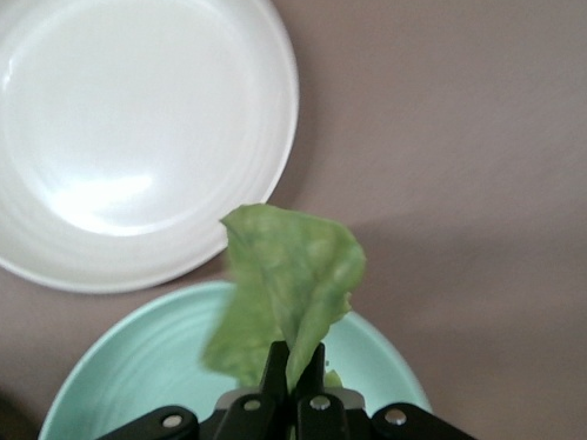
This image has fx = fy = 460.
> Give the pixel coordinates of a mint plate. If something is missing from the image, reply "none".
(137, 385)
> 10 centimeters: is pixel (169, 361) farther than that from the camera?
Yes
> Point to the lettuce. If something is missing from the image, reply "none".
(289, 291)
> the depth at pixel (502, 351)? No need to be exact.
25 centimeters
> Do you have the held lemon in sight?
No
